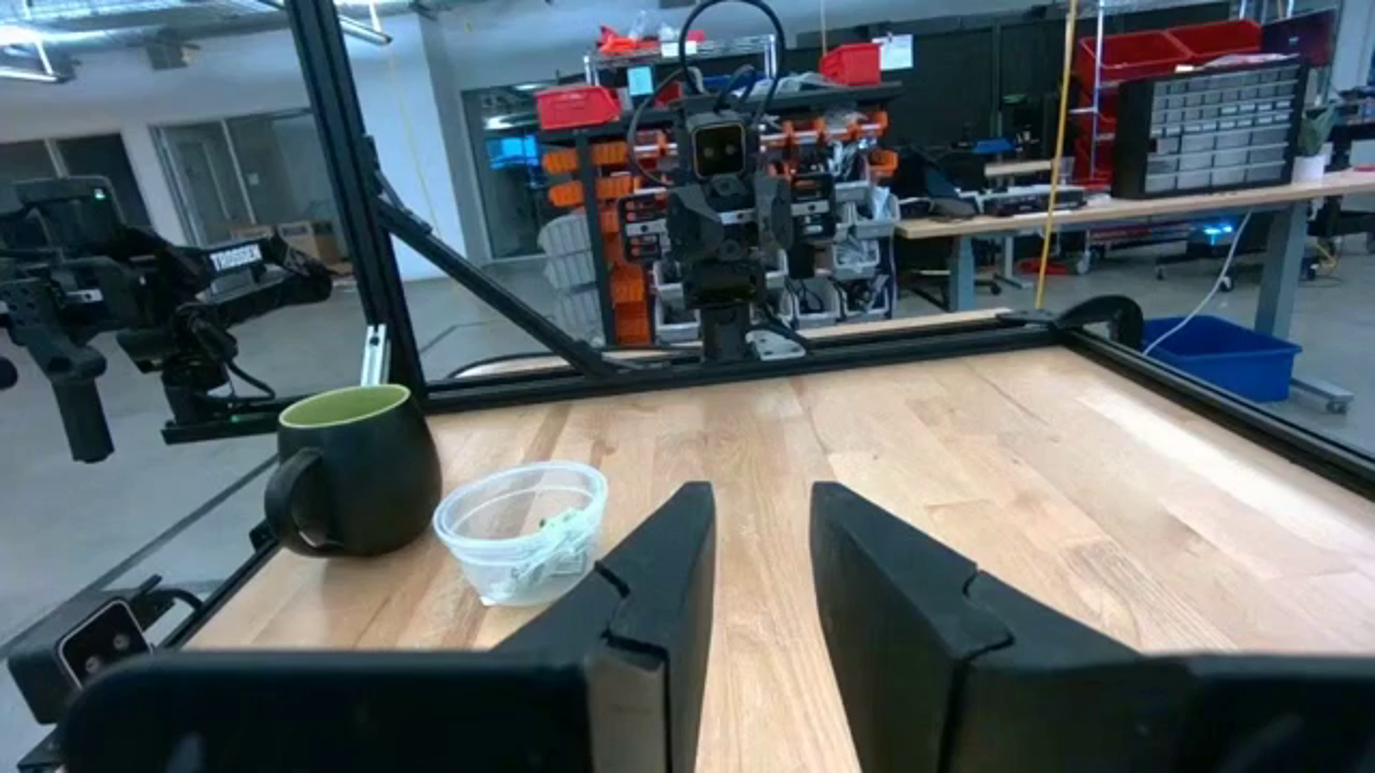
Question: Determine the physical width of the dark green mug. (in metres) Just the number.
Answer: 0.10

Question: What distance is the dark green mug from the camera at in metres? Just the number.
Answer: 0.45

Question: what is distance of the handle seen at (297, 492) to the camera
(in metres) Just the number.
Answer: 0.42

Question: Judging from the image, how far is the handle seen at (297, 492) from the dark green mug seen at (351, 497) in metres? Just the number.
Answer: 0.03

